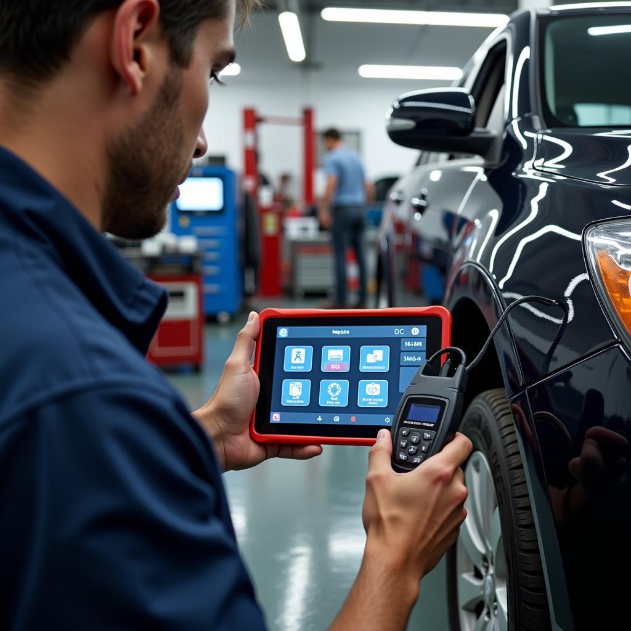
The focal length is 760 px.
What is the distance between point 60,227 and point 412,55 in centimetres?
1313

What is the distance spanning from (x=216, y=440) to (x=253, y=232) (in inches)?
266

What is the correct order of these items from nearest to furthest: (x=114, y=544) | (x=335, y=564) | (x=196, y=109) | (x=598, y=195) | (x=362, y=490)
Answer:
(x=114, y=544)
(x=196, y=109)
(x=598, y=195)
(x=335, y=564)
(x=362, y=490)

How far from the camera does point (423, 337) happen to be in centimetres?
116

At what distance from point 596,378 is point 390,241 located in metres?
1.85

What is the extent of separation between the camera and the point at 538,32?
1.77 metres

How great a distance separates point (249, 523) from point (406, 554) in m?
1.72

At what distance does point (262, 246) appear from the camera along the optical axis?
32.7 feet

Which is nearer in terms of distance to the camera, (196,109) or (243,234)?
(196,109)

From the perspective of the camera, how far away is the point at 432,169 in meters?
2.27

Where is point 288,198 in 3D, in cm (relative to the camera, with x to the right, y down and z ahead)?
(-42, -183, 1195)

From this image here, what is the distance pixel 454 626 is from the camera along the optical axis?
158cm

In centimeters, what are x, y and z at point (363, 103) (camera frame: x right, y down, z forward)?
(95, -422, 1518)

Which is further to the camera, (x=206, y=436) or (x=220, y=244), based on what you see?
(x=220, y=244)

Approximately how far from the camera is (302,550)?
2180 mm

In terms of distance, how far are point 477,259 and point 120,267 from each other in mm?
879

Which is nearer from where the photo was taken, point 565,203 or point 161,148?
point 161,148

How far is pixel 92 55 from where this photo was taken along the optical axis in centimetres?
58

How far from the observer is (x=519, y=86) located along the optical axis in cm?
165

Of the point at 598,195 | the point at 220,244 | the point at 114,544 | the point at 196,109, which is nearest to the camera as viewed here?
the point at 114,544

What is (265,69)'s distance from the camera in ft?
45.9

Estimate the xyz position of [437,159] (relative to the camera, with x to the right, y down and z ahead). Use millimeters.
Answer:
(407, -520, 2541)

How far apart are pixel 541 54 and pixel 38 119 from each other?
4.66ft
